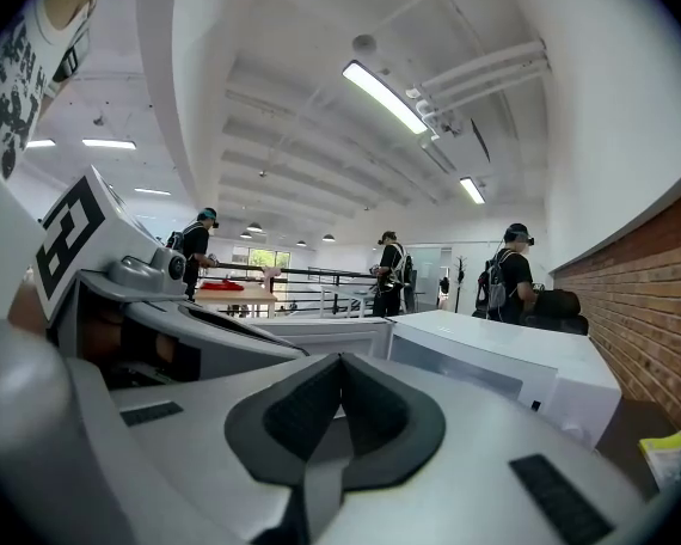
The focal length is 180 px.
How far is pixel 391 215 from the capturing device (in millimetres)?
5353

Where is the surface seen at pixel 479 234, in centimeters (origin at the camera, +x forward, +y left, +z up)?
(360.7, -333.0, 87.8)

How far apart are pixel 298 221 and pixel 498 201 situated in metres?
5.549

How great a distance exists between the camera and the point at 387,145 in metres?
2.752

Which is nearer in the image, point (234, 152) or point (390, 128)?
point (390, 128)

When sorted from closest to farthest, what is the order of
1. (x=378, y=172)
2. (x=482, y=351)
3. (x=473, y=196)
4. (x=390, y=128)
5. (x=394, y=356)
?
1. (x=482, y=351)
2. (x=394, y=356)
3. (x=390, y=128)
4. (x=473, y=196)
5. (x=378, y=172)

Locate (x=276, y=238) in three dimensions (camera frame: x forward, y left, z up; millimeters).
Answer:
(5320, 1978, 1045)

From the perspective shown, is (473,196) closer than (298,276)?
Yes

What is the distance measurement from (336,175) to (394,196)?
1768mm

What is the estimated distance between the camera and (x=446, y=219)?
428.0 cm

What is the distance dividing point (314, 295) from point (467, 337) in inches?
147.61

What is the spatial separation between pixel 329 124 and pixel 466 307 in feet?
15.716

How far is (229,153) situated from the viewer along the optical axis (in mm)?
3101

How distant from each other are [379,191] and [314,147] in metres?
2.029

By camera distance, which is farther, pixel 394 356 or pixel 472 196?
pixel 472 196

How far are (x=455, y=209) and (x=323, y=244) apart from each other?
3.906m

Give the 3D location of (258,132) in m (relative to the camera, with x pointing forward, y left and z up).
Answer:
(2.582, 1.498, 2.537)

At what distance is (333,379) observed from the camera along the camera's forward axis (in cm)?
9.4

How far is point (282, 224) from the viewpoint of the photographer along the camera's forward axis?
537.1cm

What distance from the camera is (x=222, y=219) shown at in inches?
187.48

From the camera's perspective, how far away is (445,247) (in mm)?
4322

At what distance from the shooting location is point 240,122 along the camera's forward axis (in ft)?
7.524

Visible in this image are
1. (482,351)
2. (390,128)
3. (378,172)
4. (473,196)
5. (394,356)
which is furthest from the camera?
(378,172)
